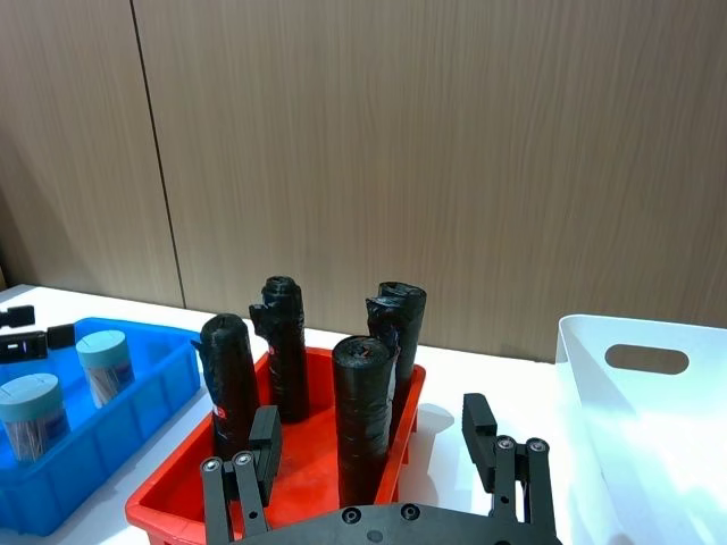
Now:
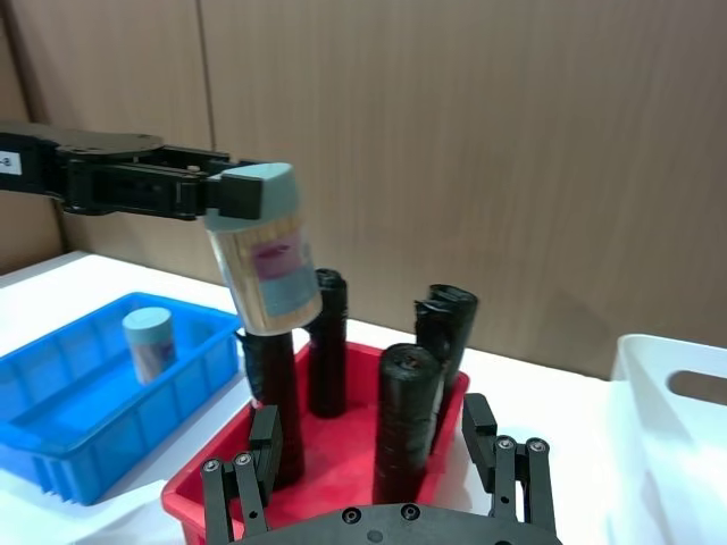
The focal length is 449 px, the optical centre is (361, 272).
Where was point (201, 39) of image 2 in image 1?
[142, 62]
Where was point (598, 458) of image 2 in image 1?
[550, 434]
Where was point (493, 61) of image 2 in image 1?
[424, 73]
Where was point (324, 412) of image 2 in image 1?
[287, 418]
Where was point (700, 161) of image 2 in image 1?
[614, 154]
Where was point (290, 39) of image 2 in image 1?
[230, 59]
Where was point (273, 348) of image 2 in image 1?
[230, 353]
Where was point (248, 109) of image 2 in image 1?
[193, 129]
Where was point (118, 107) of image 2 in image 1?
[59, 134]
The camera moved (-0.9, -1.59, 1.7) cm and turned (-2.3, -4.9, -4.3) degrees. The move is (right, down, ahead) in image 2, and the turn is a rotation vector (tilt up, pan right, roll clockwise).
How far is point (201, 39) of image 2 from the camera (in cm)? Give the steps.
In image 1: (142, 62)
Lens distortion: small
Corrected for the turn = (142, 62) rotated by (2.3, 4.9, 4.3) degrees = (200, 33)
Shift in y = 33 - 39 = -6 px, too small to triangulate
Estimated depth: about 62.3 cm
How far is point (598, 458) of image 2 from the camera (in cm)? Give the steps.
In image 1: (550, 434)
Lens distortion: small
Corrected for the turn = (550, 434) rotated by (2.3, 4.9, 4.3) degrees = (581, 435)
Shift in y = 435 - 458 = -23 px
Pixels from centre = 435 - 272 = 163 px
Depth = (focal length * move down - pixels from centre * move ahead) / shift = (449 * (-1.59) - 163 * 1.7) / (-23) = (-713.91 - 277.1) / (-23) = -991.01 / (-23) = 43.1 cm
